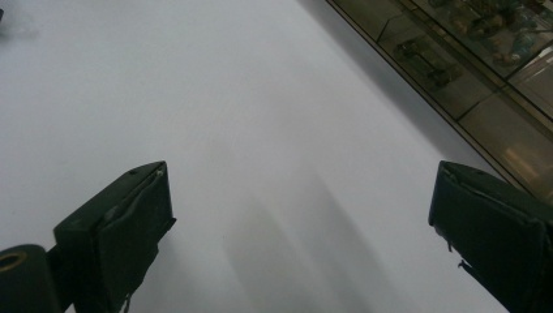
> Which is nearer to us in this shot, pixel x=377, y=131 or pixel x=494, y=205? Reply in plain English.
Of pixel x=377, y=131 and pixel x=494, y=205, the lower depth value goes to pixel x=494, y=205.
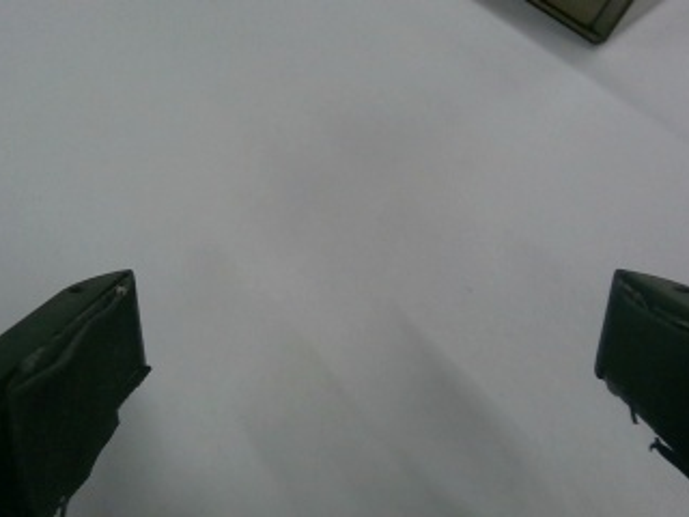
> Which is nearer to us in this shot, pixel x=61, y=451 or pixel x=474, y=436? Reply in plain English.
Of pixel x=61, y=451 and pixel x=474, y=436, the lower depth value goes to pixel x=61, y=451.
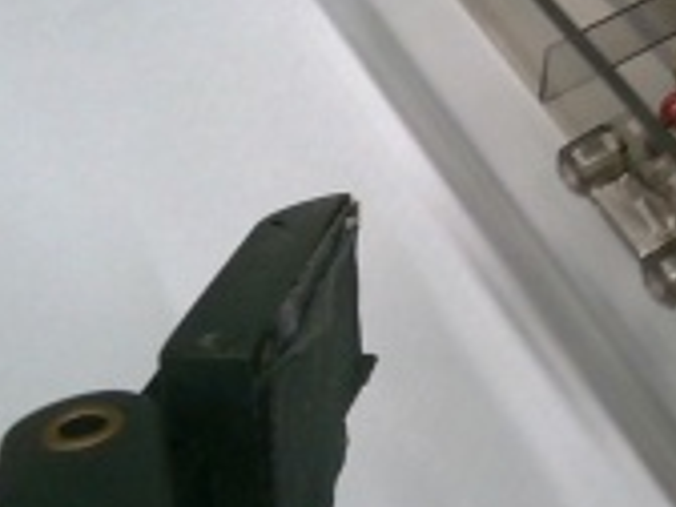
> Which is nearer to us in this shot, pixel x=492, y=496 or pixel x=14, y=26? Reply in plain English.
Of pixel x=492, y=496 and pixel x=14, y=26, the lower depth value goes to pixel x=492, y=496.
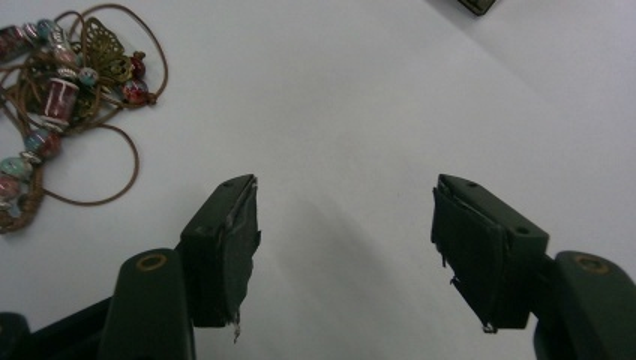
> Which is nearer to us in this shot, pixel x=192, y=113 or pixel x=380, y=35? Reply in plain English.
Of pixel x=192, y=113 and pixel x=380, y=35, the lower depth value goes to pixel x=192, y=113.
